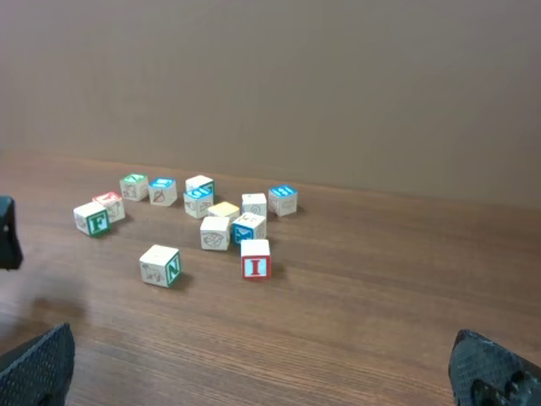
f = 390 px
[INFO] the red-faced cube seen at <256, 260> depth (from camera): 403 millimeters.
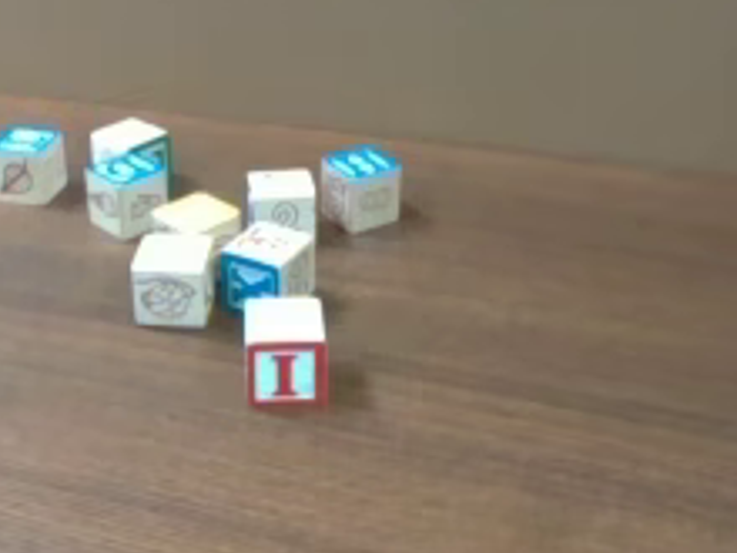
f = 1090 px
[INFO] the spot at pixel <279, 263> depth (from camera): 454 millimeters.
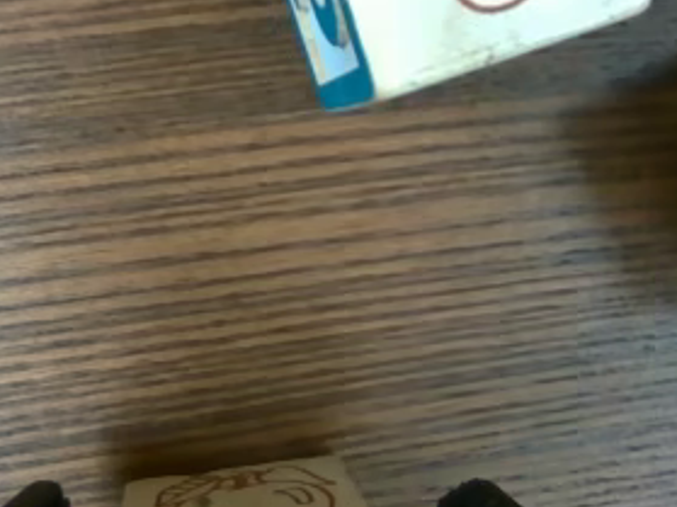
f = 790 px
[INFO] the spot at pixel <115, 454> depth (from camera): 108 millimeters.
